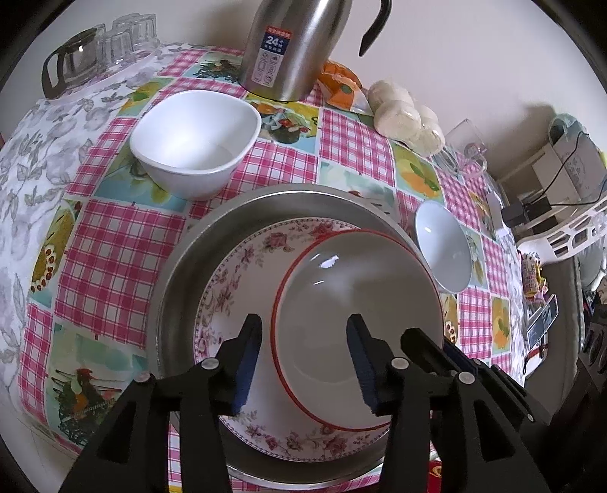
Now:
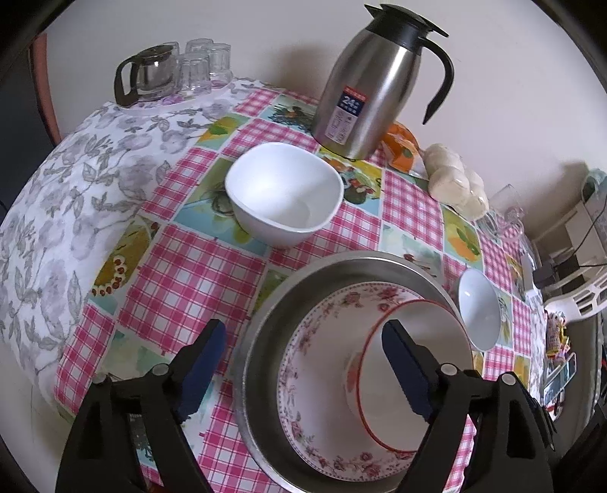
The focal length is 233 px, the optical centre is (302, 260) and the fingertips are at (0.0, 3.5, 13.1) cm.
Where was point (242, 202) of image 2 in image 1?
[150, 158]
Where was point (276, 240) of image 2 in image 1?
[192, 190]
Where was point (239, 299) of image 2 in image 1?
[160, 262]
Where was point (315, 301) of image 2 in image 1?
[229, 249]
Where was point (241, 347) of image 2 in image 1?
[153, 313]
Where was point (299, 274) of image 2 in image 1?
[206, 219]
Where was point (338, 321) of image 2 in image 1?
[263, 270]
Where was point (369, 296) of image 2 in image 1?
[299, 237]
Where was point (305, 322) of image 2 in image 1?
[217, 275]
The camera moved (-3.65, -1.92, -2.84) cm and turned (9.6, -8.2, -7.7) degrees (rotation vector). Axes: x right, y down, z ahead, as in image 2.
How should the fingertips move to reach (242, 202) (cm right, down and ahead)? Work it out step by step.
Match in image 1: (150, 158)
Lens distortion: too large to triangulate
Depth by eye ≈ 24.9 cm
Right of the camera ≈ -6.7 cm
Down from the camera ≈ -6.5 cm
Offset = (right, down, depth) − fingertips = (-6.7, -6.5, 24.9) − (0.0, 3.5, 13.1) = (-6.7, -10.0, 11.8) cm
Between the fingers? no
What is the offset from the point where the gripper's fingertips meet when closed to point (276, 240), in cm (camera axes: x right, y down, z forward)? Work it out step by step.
Match in image 1: (192, 190)
Lens distortion: too large to triangulate
Depth by eye ≈ 22.3 cm
Right of the camera = (x − centre x) × depth / focal length = (276 − 302) × 22.3 / 233 = -2.5 cm
Down from the camera = (y − centre y) × depth / focal length = (240 − 260) × 22.3 / 233 = -1.9 cm
Offset = (right, down, depth) − fingertips = (-2.5, -1.9, 22.3) − (0.0, 3.5, 13.1) = (-2.5, -5.4, 9.2) cm
Between the fingers? no
